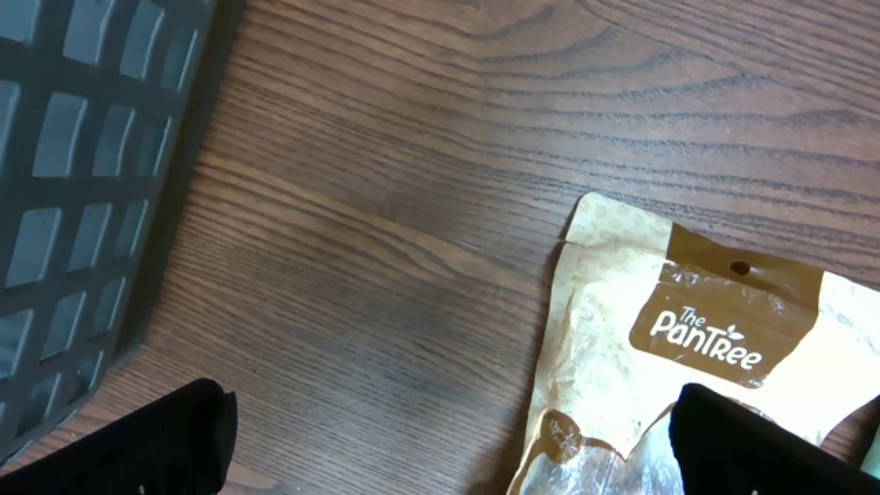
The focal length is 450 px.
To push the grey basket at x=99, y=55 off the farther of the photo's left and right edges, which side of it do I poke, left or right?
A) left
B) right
A)
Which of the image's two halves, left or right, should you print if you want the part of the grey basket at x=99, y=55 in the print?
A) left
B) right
A)
